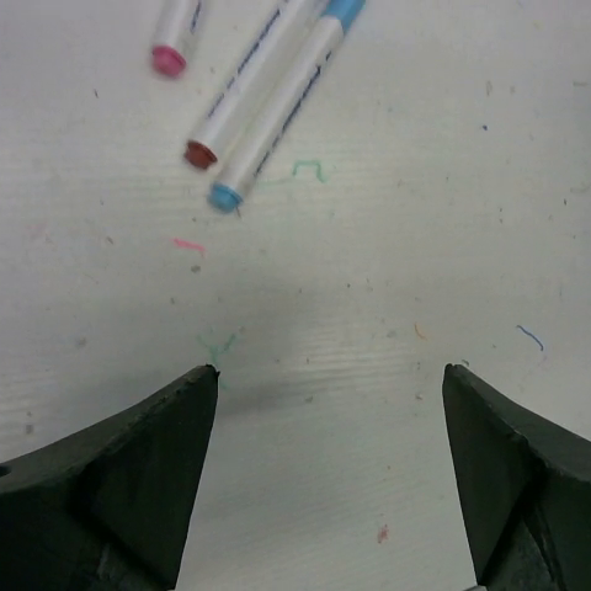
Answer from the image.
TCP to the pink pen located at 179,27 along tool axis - 4.5 inches
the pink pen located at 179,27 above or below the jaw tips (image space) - Above
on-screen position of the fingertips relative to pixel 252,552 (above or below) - Above
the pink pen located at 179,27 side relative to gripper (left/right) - Left
